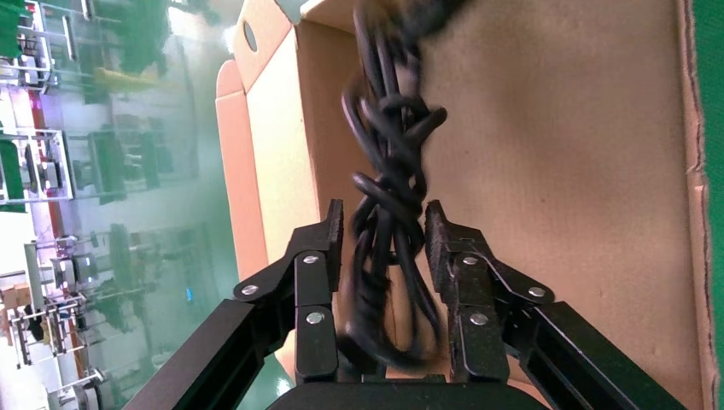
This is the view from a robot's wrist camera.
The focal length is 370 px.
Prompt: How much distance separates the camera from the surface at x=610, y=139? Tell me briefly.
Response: The surface at x=610, y=139 sits about 177 millimetres away.

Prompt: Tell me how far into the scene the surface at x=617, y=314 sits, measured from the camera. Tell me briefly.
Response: I'd estimate 186 millimetres.

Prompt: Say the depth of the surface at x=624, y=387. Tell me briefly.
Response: Somewhere near 79 millimetres.

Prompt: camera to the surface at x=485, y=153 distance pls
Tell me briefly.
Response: Roughly 221 millimetres.

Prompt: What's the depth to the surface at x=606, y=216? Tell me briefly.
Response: Somewhere near 183 millimetres.

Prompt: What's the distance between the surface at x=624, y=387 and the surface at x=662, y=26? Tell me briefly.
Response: Around 159 millimetres, point to point.

